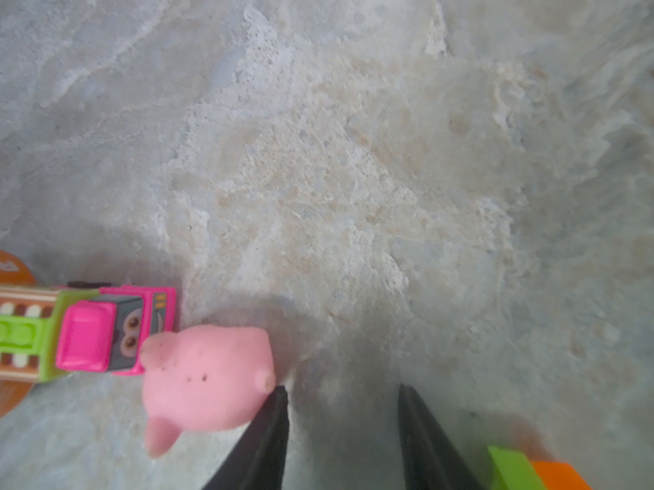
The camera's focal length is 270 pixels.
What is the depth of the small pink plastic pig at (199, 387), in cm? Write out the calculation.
True size ~ 4.1 cm
Opposite edges: (142, 398), (274, 373)
Size in pixels = sqrt((274 - 142)**2 + (398 - 373)**2) = 134 px
Depth = focal length * true size / size in pixels = 270 * 4.1 / 134 = 8.3 cm
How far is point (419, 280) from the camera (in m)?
0.10
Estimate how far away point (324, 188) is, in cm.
11.0
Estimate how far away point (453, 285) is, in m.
0.10
